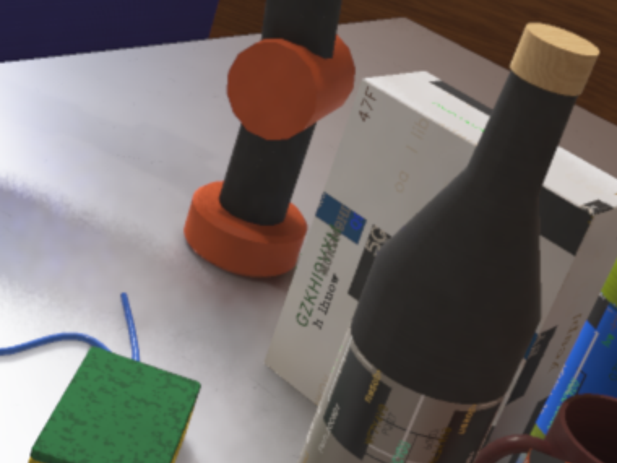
<question>depth from camera for the sponge near (109, 445)
Give it in cm. Digits only.</question>
<answer>57.7</answer>
<question>Measure the straight-line distance from the spot at (17, 267) to the spot at (119, 210). Give it in cm. Digits only.</question>
<answer>12.6</answer>
<question>what's the real distance the sponge near (109, 445) to the spot at (304, 278)
Give it in cm. Digits only.</question>
<answer>18.6</answer>
<question>How far off is the spot at (520, 419) from whoever took this picture? Give it in cm. Digits only.</question>
<answer>67.6</answer>
<question>How far away from the viewer does the spot at (17, 267) sit? Give it in cm. Digits only.</question>
<answer>76.3</answer>
<question>What's nearer the camera in this picture, the spot at (119, 210) or the spot at (304, 278)?</question>
<answer>spot at (304, 278)</answer>
